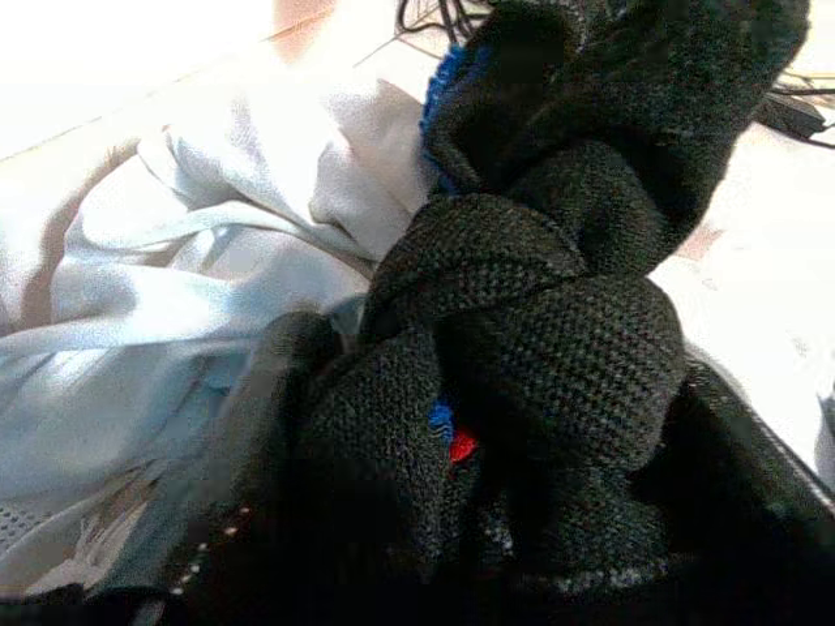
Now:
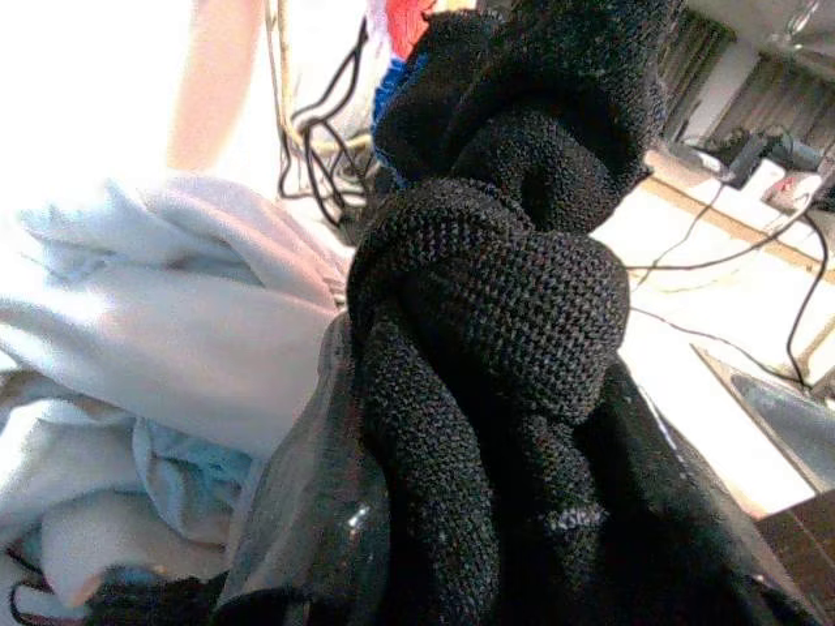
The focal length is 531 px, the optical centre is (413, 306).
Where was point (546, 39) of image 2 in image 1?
on the gripper
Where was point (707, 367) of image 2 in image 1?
out of view
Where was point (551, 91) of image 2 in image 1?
on the gripper
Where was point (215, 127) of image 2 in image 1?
out of view
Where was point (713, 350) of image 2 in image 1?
out of view
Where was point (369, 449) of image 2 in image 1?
on the gripper
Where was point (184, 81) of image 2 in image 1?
out of view
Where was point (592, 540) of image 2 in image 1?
on the gripper
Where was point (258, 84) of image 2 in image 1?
out of view
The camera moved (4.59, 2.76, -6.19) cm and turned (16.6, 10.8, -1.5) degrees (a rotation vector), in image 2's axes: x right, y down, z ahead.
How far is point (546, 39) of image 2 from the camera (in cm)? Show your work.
In image 1: it moves with the camera, so can't triangulate
Estimated depth ≈ 7.7 cm
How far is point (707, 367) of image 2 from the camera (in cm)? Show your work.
In image 1: out of view, so can't triangulate
Estimated depth ≈ 72.4 cm
